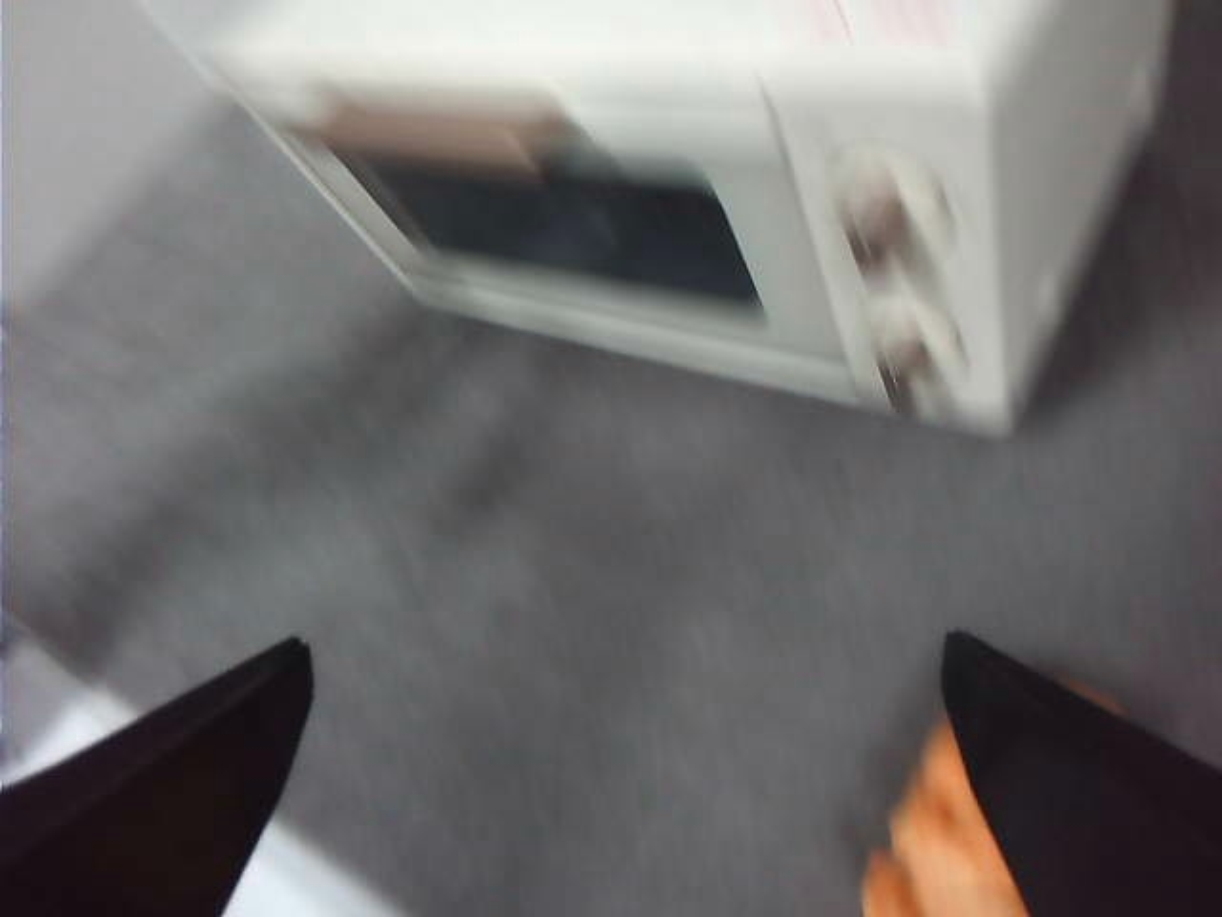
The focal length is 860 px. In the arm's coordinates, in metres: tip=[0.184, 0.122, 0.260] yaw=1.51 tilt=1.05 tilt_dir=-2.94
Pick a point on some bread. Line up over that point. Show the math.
Bread: at (930, 845)
Where the gripper would land: (897, 902)
Error right in the image ~ 0.014 m
Error up in the image ~ 0.015 m
Image right, in the arm's axes = (cos(yaw), sin(yaw)) = (cos(1.51), sin(1.51)) = (0.061, 0.998)
Image up, in the arm's axes = (-sin(yaw), cos(yaw)) = (-0.998, 0.061)
Move = error right * image right + error up * image up = 0.014 * (0.061, 0.998) + 0.015 * (-0.998, 0.061) = (-0.014, 0.015) m
Goal = tip + move = (0.184, 0.122) + (-0.014, 0.015) = (0.170, 0.137) m
Length of the move = sqrt((-0.014)**2 + 0.015**2) = 0.021 m
Lined up before the move (within 0.02 m)? 0.021 >= 0.02, so no
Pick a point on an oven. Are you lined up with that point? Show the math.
Oven: at (652, 172)
Where the gripper would land: (897, 902)
Error right in the image ~ -0.025 m
Error up in the image ~ 0.220 m
Image right, in the arm's axes = (cos(yaw), sin(yaw)) = (cos(1.51), sin(1.51)) = (0.061, 0.998)
Image up, in the arm's axes = (-sin(yaw), cos(yaw)) = (-0.998, 0.061)
Move = error right * image right + error up * image up = -0.025 * (0.061, 0.998) + 0.220 * (-0.998, 0.061) = (-0.221, -0.012) m
Goal = tip + move = (0.184, 0.122) + (-0.221, -0.012) = (-0.037, 0.110) m
Length of the move = sqrt((-0.221)**2 + (-0.012)**2) = 0.221 m
Lined up (within 0.02 m)? 0.221 >= 0.02, so no
